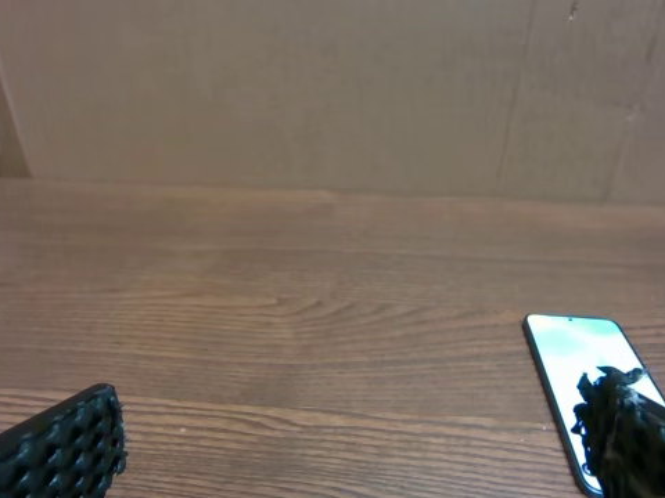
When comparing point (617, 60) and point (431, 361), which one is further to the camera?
point (617, 60)

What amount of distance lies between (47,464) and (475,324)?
0.353 m

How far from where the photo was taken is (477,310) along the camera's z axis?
393mm

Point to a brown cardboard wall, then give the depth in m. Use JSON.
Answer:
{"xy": [312, 83], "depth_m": 0.560}

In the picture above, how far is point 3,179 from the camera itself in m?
0.661

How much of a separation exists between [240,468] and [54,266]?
0.316 m

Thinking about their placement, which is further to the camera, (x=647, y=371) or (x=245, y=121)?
(x=245, y=121)

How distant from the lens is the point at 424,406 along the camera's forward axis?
30.3 centimetres

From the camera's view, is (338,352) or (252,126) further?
(252,126)

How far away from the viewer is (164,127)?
0.604 metres

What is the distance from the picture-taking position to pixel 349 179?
0.615 meters

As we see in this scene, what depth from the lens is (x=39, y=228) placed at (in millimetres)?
528

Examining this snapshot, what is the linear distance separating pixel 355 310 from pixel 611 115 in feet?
1.380

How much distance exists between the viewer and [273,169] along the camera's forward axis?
2.028 ft

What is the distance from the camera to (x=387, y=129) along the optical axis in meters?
0.578

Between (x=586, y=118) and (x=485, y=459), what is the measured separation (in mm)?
463

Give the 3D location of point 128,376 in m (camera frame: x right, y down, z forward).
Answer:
(-0.148, 0.093, 0.328)

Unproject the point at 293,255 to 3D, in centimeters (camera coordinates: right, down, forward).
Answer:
(-4.1, 0.7, 47.5)
